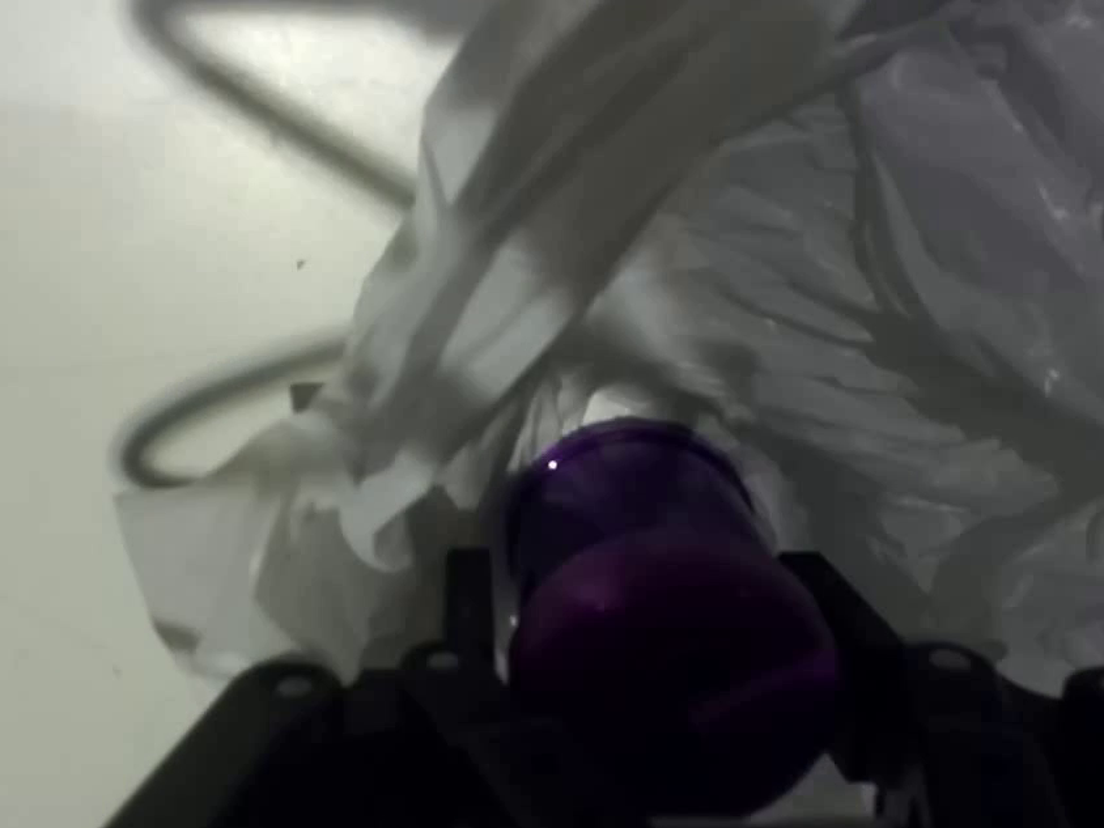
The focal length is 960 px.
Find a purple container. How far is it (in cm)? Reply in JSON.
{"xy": [670, 645], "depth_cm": 12.6}
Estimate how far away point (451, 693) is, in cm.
11.6
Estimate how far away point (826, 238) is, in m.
0.151
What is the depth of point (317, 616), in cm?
16.6
